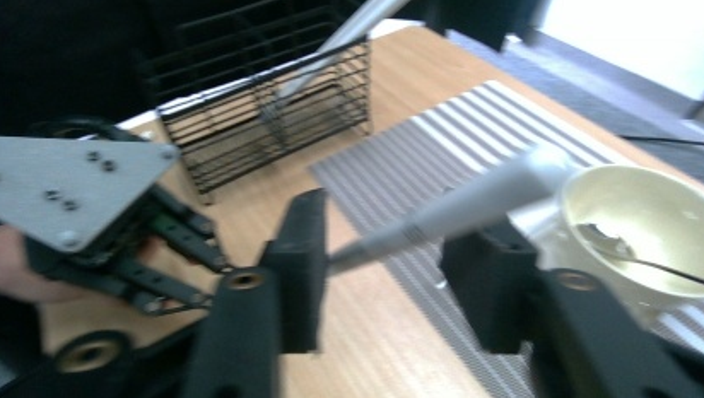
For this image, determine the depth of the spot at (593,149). Approximately 420 mm.
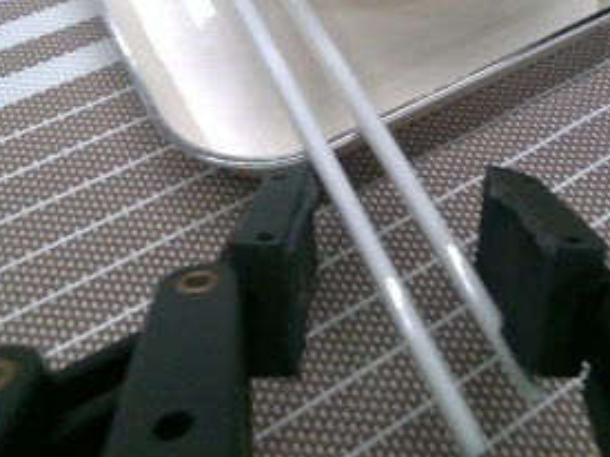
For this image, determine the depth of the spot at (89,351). Approximately 113 mm.
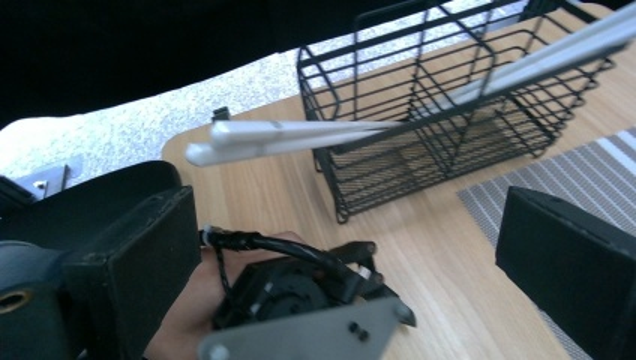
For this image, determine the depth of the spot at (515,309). Approximately 242 mm.
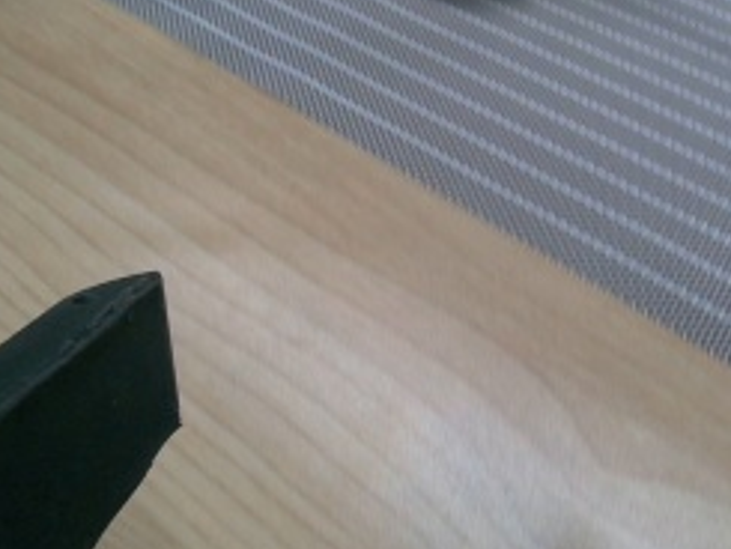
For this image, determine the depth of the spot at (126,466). Approximately 78 mm.
